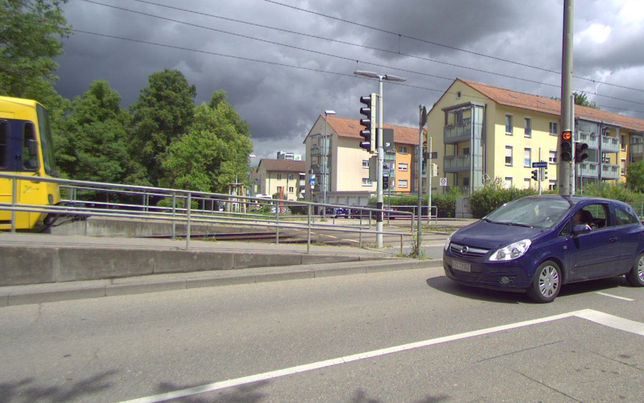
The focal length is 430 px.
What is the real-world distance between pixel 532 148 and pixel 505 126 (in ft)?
12.1

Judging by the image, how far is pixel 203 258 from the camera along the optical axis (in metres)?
7.02

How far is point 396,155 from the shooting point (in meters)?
68.3

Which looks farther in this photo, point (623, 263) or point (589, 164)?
point (589, 164)

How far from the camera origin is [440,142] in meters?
40.8

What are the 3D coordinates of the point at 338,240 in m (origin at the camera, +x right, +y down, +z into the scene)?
(0.47, 1.01, 11.66)

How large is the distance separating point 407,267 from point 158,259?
426 cm

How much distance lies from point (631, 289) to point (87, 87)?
219ft

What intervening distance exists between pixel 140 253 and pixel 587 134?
42811mm

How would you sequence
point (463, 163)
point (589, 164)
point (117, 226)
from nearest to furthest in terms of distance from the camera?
point (117, 226), point (463, 163), point (589, 164)

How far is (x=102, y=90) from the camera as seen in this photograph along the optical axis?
60.6 metres

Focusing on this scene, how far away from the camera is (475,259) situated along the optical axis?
6443 millimetres

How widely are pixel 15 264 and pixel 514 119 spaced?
37640 millimetres

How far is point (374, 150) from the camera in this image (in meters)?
10.5

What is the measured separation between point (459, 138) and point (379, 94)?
27.6m

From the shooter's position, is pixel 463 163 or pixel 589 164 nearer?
pixel 463 163

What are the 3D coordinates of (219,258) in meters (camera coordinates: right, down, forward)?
(-1.64, 0.88, 7.16)

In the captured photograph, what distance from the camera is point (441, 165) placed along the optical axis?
1492 inches

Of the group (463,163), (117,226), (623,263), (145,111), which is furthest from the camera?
(145,111)

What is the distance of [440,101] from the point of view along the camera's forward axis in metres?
40.6

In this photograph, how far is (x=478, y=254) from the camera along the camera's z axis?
6622mm

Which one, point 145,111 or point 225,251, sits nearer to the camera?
point 225,251

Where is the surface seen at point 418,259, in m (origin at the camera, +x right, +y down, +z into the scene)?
(1.88, 1.08, 8.20)
